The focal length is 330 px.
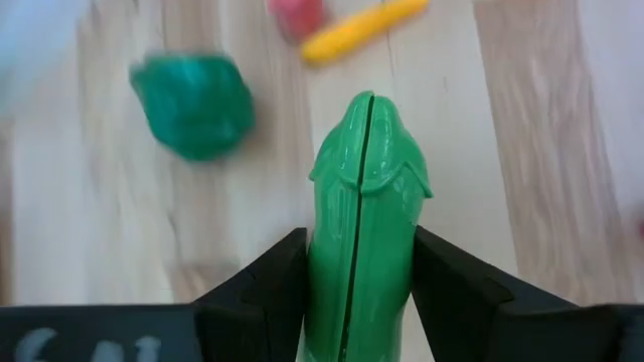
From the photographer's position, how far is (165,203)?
17.0 centimetres

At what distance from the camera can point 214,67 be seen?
13.1 centimetres

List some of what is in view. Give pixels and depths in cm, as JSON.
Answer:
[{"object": "slim green vegetable", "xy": [359, 201], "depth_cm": 8.4}]

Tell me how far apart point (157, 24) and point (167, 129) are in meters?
0.082

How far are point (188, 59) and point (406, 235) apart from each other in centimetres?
10.8

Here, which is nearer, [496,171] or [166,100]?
[166,100]

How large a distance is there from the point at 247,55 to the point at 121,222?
0.111 m

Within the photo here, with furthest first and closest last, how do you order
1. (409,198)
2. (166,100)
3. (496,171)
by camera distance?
(496,171) > (166,100) > (409,198)

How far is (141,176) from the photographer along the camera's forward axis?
173 mm

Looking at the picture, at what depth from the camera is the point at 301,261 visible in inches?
3.36

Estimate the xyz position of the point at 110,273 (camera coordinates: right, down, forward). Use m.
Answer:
(-0.114, 0.047, 0.171)

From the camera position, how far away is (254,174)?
16.5 centimetres

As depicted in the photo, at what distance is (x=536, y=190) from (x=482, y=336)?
112 millimetres

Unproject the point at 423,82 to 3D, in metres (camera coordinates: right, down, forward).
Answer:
(0.047, -0.049, 0.158)

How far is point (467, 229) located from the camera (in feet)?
0.494

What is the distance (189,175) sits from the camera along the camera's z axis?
16.9cm

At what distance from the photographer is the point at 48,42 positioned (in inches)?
7.26

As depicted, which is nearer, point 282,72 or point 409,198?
point 409,198
